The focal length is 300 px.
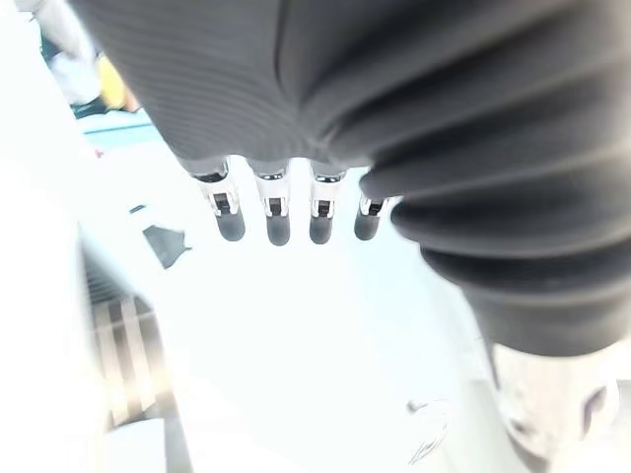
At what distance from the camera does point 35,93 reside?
0.27 metres

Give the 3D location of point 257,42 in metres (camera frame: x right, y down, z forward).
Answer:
(-0.012, -0.038, 0.055)

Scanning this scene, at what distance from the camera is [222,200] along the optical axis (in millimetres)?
138

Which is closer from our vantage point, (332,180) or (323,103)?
(323,103)

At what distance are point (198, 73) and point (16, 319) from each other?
0.20 m

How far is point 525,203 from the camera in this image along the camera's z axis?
2.24 inches

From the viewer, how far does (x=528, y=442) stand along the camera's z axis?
0.452 feet

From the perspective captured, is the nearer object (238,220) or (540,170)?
(540,170)

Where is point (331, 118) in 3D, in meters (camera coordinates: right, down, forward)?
(0.002, -0.027, 0.064)

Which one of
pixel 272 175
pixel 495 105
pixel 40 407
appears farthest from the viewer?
pixel 40 407

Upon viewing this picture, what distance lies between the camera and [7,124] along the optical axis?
0.21 m

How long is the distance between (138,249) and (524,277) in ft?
1.86

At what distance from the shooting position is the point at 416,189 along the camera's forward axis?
0.07m

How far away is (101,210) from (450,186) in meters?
0.44

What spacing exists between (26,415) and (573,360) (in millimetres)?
248

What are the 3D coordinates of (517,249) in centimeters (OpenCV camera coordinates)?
(4.1, 0.1, 6.3)

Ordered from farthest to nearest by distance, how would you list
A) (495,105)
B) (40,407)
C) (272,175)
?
(40,407), (272,175), (495,105)

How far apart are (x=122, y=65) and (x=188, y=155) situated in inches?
1.05

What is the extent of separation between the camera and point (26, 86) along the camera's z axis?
0.26 m

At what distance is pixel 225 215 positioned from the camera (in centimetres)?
14.2

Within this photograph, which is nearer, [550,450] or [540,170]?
[540,170]

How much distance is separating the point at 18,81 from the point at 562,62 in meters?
0.37

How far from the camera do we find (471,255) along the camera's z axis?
7.5 centimetres
